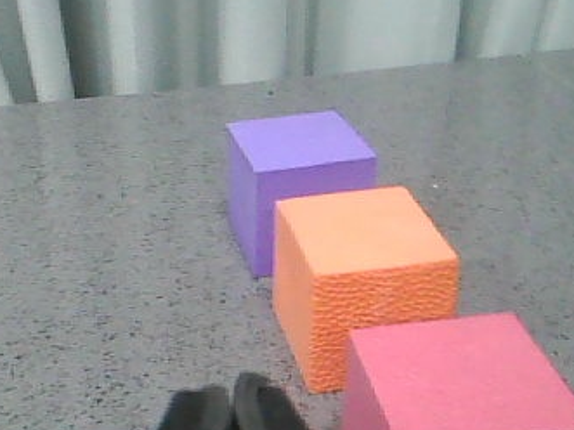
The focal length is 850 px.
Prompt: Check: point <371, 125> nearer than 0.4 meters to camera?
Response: No.

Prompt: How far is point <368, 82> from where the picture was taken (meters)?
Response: 0.66

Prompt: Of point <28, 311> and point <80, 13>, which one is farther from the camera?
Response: point <80, 13>

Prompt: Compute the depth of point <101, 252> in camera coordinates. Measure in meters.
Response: 0.45

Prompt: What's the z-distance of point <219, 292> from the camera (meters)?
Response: 0.42

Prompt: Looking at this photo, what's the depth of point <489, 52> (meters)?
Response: 0.72

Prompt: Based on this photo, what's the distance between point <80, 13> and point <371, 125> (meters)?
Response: 0.23

